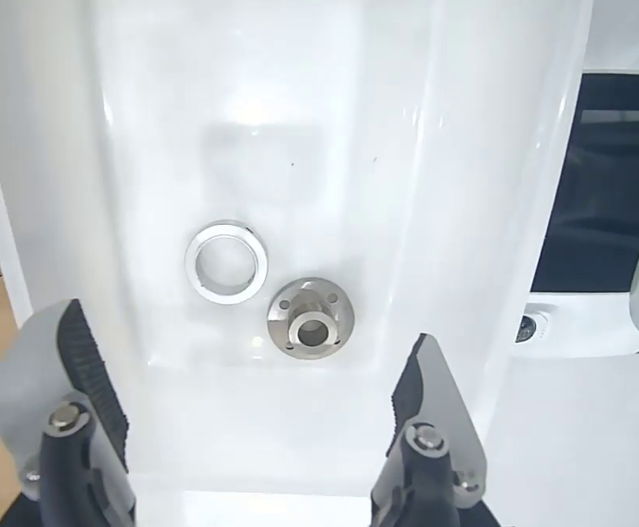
Estimate depth: the point at (578, 138).
(A) 377 millimeters
(B) 588 millimeters
(C) 242 millimeters
B

Which is the far one, the point at (637, 341) or the white plastic tray at (308, 66)?
(A) the point at (637, 341)
(B) the white plastic tray at (308, 66)
A

What is the distance between the camera and the point at (297, 64)?
(A) 530 millimeters
(B) 209 millimeters
(C) 333 millimeters
B

The point at (518, 476) and the point at (226, 257): which is further from the camera?
(A) the point at (226, 257)
(B) the point at (518, 476)
B

Which one is more in the foreground, the point at (577, 303) or the point at (116, 296)?
(A) the point at (577, 303)
(B) the point at (116, 296)
B

The point at (637, 341) is how far from the white plastic tray at (308, 66)?
(A) 1731 millimeters
(B) 551 millimeters
(C) 1181 millimeters
(D) 806 millimeters
D

Please give distance of the point at (297, 64) from the point at (578, 138).
(A) 240 millimeters
(B) 526 millimeters
B

